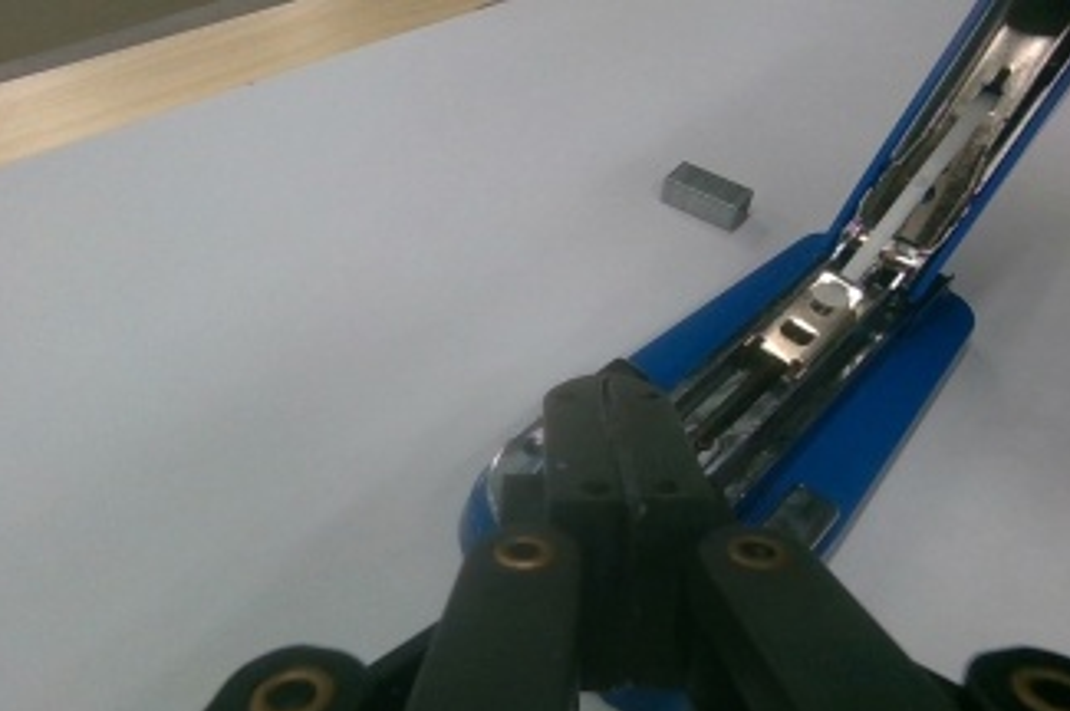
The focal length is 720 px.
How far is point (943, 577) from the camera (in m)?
0.14
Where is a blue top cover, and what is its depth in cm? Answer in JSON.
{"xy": [982, 113], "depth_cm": 14.1}
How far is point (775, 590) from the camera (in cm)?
6.7
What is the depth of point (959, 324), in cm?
17.0
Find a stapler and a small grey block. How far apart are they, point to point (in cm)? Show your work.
Stapler: at (821, 380), depth ≈ 13.6 cm
Small grey block: at (706, 192), depth ≈ 20.6 cm
Gap across the image ≈ 5.6 cm
Depth gap = 20.6 - 13.6 = 7.0 cm
Straight-line distance = sqrt(gap across the image^2 + depth gap^2) = sqrt(5.6^2 + 7.0^2) = 9.0 cm
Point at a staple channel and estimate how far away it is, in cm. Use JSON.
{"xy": [795, 330], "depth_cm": 14.1}
